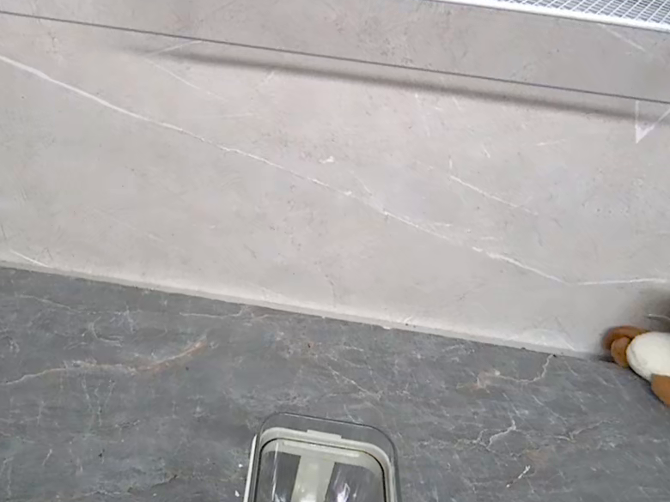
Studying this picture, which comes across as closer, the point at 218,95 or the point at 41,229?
the point at 218,95

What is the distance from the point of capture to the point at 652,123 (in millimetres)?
544

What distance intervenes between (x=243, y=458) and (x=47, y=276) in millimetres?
293

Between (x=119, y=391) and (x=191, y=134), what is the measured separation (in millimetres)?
232

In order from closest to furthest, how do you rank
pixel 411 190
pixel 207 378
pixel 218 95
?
pixel 207 378 → pixel 218 95 → pixel 411 190

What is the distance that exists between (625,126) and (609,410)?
229mm

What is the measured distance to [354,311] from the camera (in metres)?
0.627

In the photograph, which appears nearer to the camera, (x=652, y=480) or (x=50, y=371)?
(x=50, y=371)

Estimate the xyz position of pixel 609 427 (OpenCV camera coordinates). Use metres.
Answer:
(0.231, 0.147, 0.527)

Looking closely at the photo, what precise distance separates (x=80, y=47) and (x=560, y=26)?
39.6cm

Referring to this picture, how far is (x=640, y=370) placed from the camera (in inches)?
23.09

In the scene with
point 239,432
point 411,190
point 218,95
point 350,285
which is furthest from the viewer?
point 350,285

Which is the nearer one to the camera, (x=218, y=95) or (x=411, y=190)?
(x=218, y=95)

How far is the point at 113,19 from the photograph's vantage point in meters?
0.496

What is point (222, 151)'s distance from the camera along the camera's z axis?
548 millimetres

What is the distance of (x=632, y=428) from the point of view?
20.97 inches

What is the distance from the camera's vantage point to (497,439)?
19.29 inches

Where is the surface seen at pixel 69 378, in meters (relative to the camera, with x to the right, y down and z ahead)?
(-0.226, 0.100, 0.452)

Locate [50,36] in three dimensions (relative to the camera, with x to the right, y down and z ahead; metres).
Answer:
(-0.252, -0.175, 0.500)

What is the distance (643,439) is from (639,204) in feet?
0.640

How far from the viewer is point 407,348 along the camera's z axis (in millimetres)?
570

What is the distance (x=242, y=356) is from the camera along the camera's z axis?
1.692 ft

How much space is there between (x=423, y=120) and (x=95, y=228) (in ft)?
1.106
